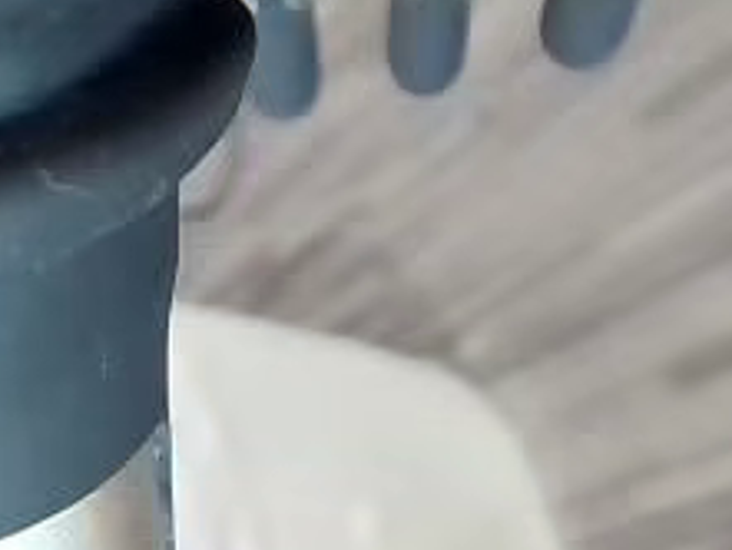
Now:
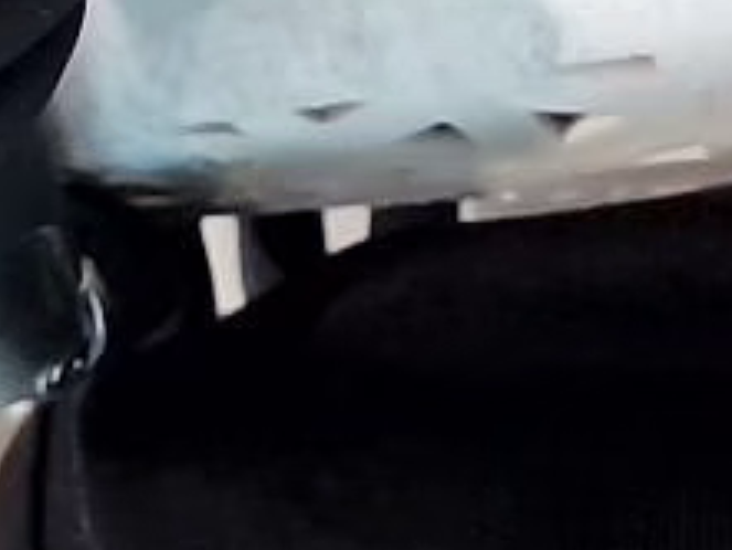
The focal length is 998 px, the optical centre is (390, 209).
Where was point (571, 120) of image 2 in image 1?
out of view
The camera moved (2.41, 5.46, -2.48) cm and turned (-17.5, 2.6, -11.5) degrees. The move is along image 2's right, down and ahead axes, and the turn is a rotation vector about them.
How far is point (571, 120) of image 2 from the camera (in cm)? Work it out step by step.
Same point in image 1: out of view, so can't triangulate
Depth: about 8.0 cm
